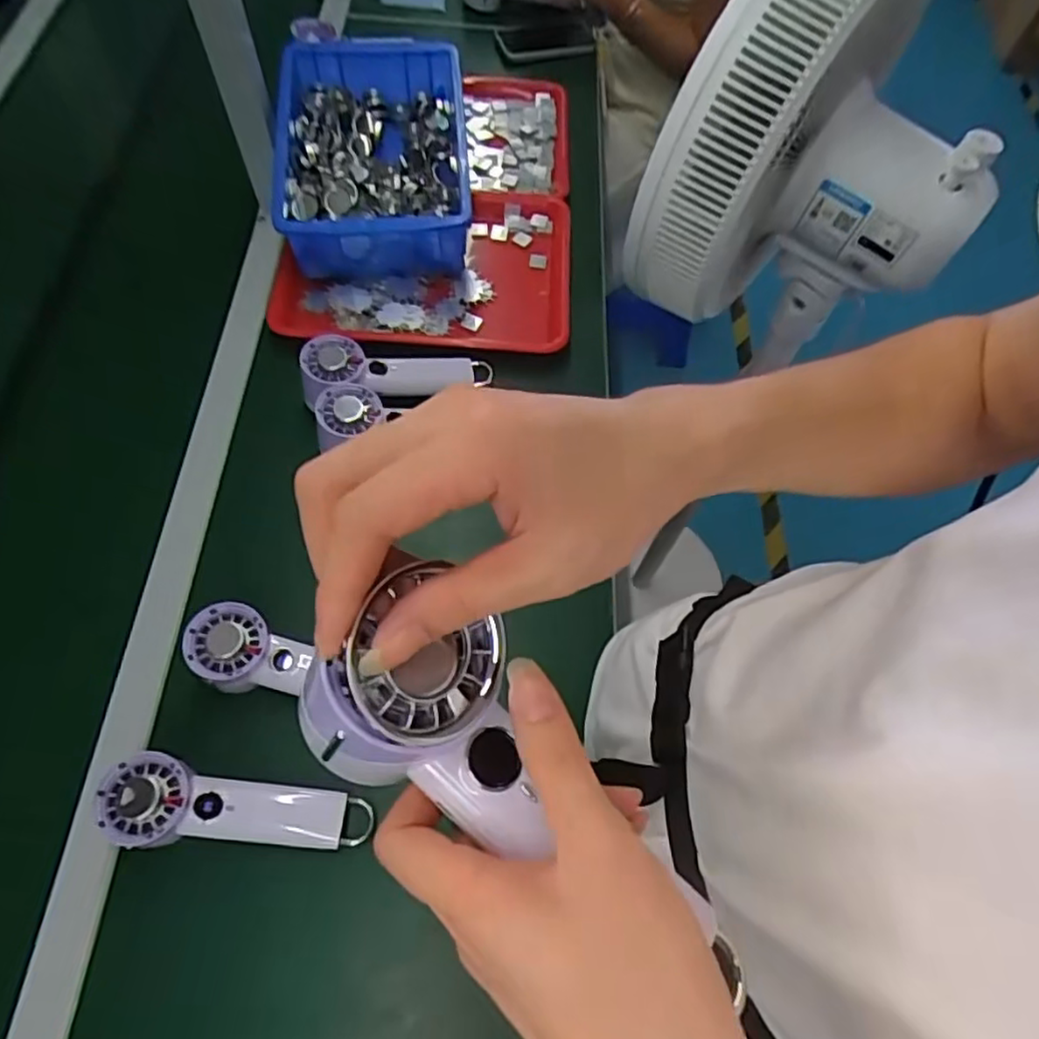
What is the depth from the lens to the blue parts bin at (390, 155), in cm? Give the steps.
Edge pixels: (372, 39), (372, 279)
Actual size parallel to the image plane ≈ 28.1 cm
Apparent size = 279 - 39 = 240 px
Focal length ≈ 680 px
Distance from the camera = focal length * actual size / apparent size = 680 * 28.1 / 240 = 79.6 cm
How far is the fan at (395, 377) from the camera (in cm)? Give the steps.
Edge pixels: (302, 387), (490, 366)
Actual size parallel to the image plane ≈ 20.0 cm
Apparent size = sqrt((490 - 302)^2 + (387 - 366)^2) = 189 px
Distance from the camera = focal length * actual size / apparent size = 680 * 20.0 / 189 = 72.0 cm
